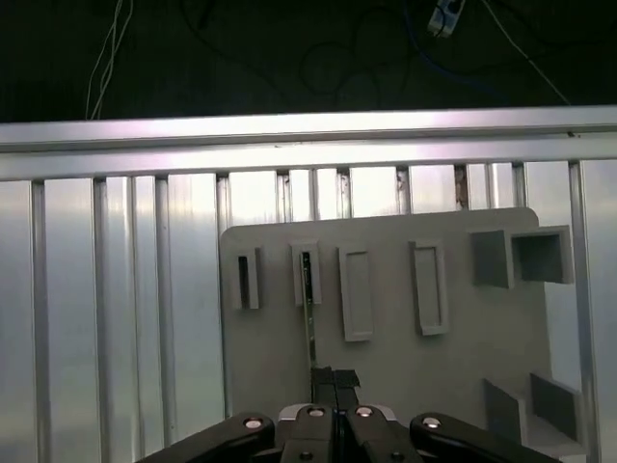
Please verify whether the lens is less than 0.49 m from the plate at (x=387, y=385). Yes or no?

Yes

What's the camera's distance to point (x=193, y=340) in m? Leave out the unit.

0.246

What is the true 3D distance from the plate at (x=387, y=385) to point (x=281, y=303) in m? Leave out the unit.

0.085

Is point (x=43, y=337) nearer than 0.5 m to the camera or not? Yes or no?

Yes

